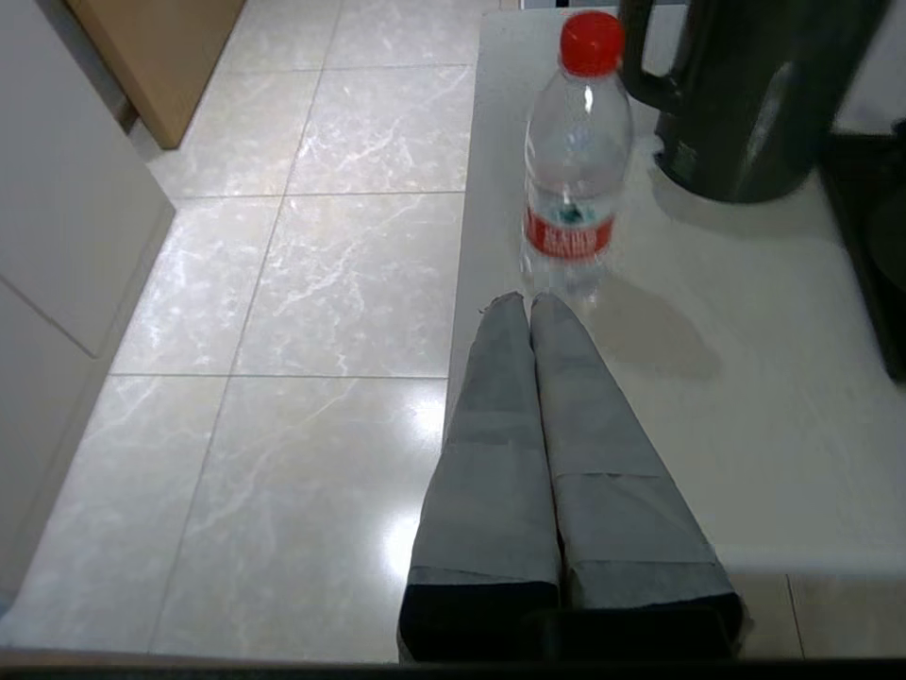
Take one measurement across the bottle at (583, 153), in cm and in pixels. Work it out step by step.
Physical span ≈ 6.2 cm
Opposite edges: (526, 144), (627, 161)
Span in pixels = √((627 − 526)² + (161 − 144)²) = 102 px
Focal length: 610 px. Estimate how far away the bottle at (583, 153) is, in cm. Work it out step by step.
Depth = focal length × physical span ÷ span in pixels = 610 × 6.2 ÷ 102 = 37.1 cm
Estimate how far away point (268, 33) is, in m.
2.281
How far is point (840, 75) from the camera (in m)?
0.427
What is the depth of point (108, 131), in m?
1.482
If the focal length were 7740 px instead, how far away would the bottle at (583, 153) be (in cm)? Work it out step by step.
Depth = focal length × physical span ÷ span in pixels = 7740 × 6.2 ÷ 102 = 470.5 cm
